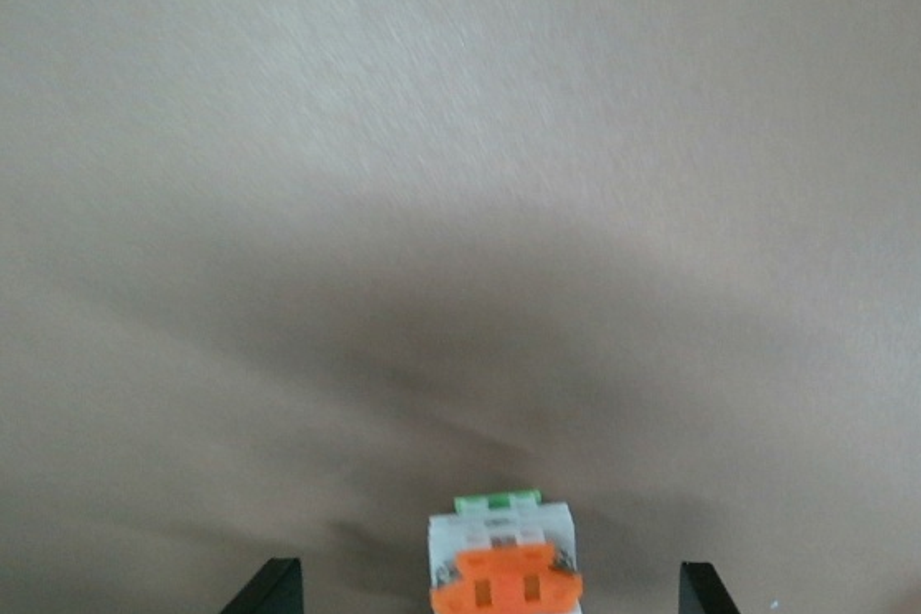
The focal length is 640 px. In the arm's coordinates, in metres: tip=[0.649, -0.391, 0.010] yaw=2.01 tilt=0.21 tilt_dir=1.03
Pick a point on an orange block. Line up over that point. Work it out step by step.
Orange block: pixel (505, 588)
Where the gripper would land: (493, 575)
Gap right in the image ≈ 0.003 m
Gap up in the image ≈ 0.004 m
Image right, in the arm's axes = (cos(yaw), sin(yaw)) = (cos(2.01), sin(2.01)) = (-0.425, 0.905)
Image up, in the arm's axes = (-sin(yaw), cos(yaw)) = (-0.905, -0.425)
Move = gap right * image right + gap up * image up = 0.003 * (-0.425, 0.905) + 0.004 * (-0.905, -0.425) = (-0.005, 0.001) m
New position = tip + move = (0.649, -0.391) + (-0.005, 0.001) = (0.644, -0.390) m
Length of the move = sqrt((-0.005)^2 + 0.001^2) = 0.005 m
Lined up before moving (within 0.02 m)? 0.005 < 0.02, so yes
